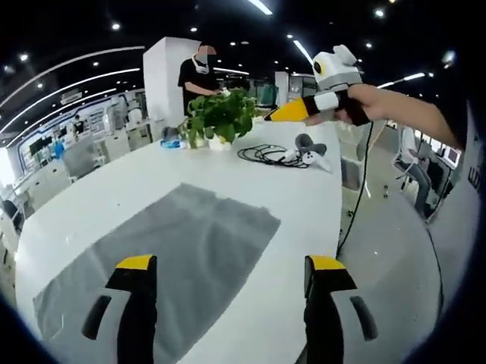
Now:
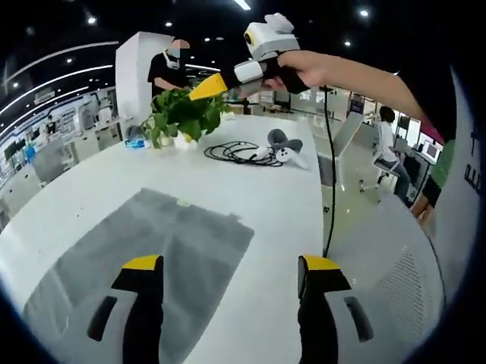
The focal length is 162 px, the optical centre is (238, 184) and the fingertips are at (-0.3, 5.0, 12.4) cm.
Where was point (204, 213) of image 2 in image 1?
[239, 205]
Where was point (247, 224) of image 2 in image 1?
[275, 215]
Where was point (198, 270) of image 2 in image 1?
[232, 250]
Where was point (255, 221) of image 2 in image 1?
[282, 213]
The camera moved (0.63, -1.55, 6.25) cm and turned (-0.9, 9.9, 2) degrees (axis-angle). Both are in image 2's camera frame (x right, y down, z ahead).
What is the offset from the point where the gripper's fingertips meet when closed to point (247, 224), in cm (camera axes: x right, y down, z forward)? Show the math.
Match in image 1: (275, 215)
Lens distortion: too large to triangulate
Depth ≈ 32.5 cm
Right of the camera ≈ 2.0 cm
Down from the camera ≈ 8.2 cm
From the fingertips = (right, down, depth) - fingertips = (2.0, 8.2, 32.5) - (-0.3, 5.0, 12.4) = (2.3, 3.2, 20.1) cm
Between the fingers? no
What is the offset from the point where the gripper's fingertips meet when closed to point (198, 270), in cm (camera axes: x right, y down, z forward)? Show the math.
Match in image 1: (232, 250)
Lens distortion: too large to triangulate
Depth ≈ 23.0 cm
Right of the camera ≈ -6.4 cm
Down from the camera ≈ 13.9 cm
From the fingertips = (right, down, depth) - fingertips = (-6.4, 13.9, 23.0) - (-0.3, 5.0, 12.4) = (-6.1, 8.9, 10.6) cm
Between the fingers? no
